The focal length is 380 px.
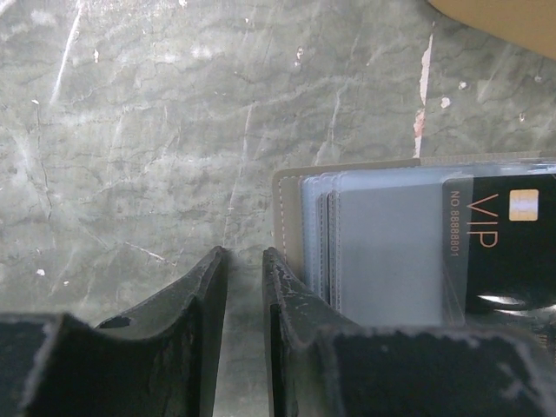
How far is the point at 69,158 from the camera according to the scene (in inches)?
5.62

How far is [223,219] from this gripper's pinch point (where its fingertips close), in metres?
0.02

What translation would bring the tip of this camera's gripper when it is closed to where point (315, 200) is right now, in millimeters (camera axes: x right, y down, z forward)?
(28, -22, 2)

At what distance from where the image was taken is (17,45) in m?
0.14

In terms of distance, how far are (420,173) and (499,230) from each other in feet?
0.12

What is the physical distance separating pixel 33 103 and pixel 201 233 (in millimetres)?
82

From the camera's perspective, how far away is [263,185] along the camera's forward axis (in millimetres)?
148

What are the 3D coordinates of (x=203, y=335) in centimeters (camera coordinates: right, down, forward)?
(-1.8, 3.1, 9.2)

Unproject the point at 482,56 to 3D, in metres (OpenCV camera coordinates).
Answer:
(0.077, -0.058, 0.145)

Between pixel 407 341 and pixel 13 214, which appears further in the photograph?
pixel 13 214

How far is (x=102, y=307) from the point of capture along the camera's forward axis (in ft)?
0.50

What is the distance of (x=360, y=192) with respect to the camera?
15.1cm

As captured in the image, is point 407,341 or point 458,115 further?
point 458,115

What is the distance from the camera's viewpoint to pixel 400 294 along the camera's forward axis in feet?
0.51

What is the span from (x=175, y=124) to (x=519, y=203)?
130 mm

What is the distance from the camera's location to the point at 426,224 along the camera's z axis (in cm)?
15.1

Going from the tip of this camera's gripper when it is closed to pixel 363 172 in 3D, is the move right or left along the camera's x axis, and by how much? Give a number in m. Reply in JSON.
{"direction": "right", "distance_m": 0.047}

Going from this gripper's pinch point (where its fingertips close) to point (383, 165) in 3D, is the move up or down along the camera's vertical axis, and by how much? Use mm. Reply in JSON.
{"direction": "up", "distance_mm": 35}

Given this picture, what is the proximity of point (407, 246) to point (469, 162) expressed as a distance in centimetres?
4.0

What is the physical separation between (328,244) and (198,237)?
5.3cm

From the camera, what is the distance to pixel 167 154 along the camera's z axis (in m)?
0.14

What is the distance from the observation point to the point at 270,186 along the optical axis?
0.15m

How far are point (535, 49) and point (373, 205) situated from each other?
7.8 cm

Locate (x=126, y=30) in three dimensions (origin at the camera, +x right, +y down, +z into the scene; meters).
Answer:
(-0.057, -0.066, 0.137)

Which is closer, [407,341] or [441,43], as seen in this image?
[407,341]
